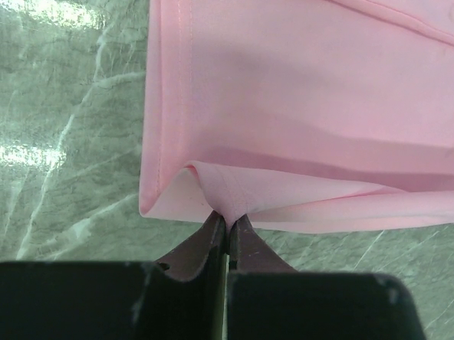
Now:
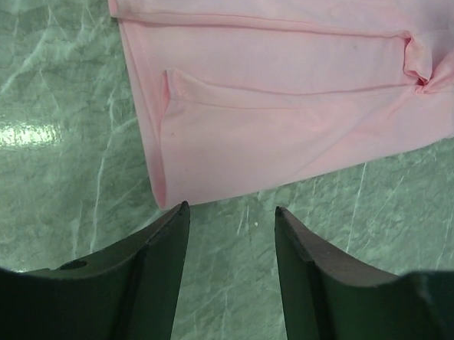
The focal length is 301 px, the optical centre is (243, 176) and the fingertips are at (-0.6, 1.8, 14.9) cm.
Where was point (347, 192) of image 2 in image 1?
[365, 232]
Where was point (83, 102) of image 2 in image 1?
[62, 31]
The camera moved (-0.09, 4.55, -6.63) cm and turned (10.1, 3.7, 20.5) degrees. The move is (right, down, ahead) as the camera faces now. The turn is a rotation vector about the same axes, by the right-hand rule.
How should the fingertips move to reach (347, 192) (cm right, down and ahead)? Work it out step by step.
In image 1: (365, 232)
Lens distortion: small
Without the rotation = (365, 232) rotated by (-10.1, -3.7, -20.5) degrees = (368, 241)
Parallax in y = 241 − 192 = 49 px
Pixels from centre = 241 − 176 = 65 px
Depth = (focal length × move down − pixels from centre × move ahead) / parallax = (301 × 4.55 − 65 × (-6.63)) / 49 = (1369.55 − (-430.95)) / 49 = 1800.5 / 49 = 36.7 cm
Right of the camera = (x − centre x) × depth / focal length = (347 − 243) × 36.7 / 301 = 12.7 cm
Down from the camera = (y − centre y) × depth / focal length = (192 − 176) × 36.7 / 301 = 2.0 cm
From the fingertips = (right, down, depth) − fingertips = (12.7, 2.0, 36.7) − (-0.6, 1.8, 14.9) = (13.3, 0.2, 21.8) cm
Between the fingers? no
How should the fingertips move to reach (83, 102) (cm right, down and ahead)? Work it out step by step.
In image 1: (62, 31)
Lens distortion: small
Without the rotation = (62, 31) rotated by (-10.1, -3.7, -20.5) degrees = (14, 159)
Parallax in x = 14 − 83 = -69 px
Pixels from centre = 14 − 243 = -229 px
Depth = (focal length × move right − pixels from centre × move ahead) / parallax = (301 × (-0.09) − (-229) × (-6.63)) / (-69) = (-27.09 − 1518.27) / (-69) = -1545.36 / (-69) = 22.4 cm
Right of the camera ≈ -12.0 cm
Down from the camera ≈ -5.6 cm
From the fingertips = (right, down, depth) − fingertips = (-12.0, -5.6, 22.4) − (-0.6, 1.8, 14.9) = (-11.4, -7.4, 7.5) cm
Between the fingers? no
